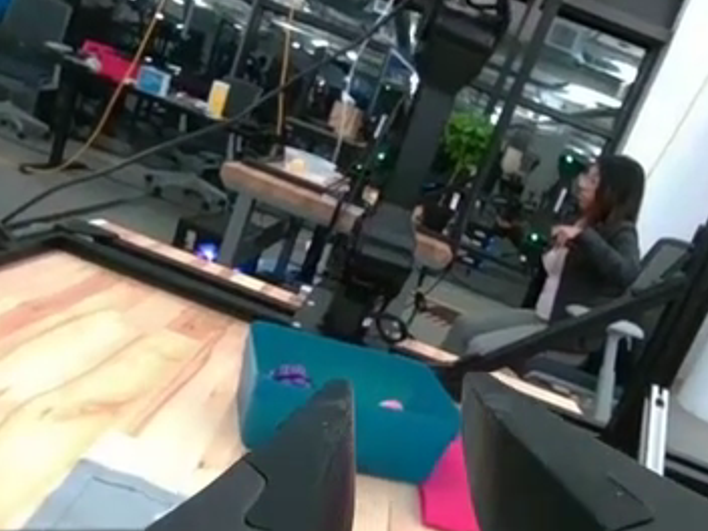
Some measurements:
The forward distance from the fingertips along the tool axis to the tub at (397, 445) is 369 mm.
In the gripper frame, the vertical correction needed to align with the tub at (397, 445) is 251 mm down.
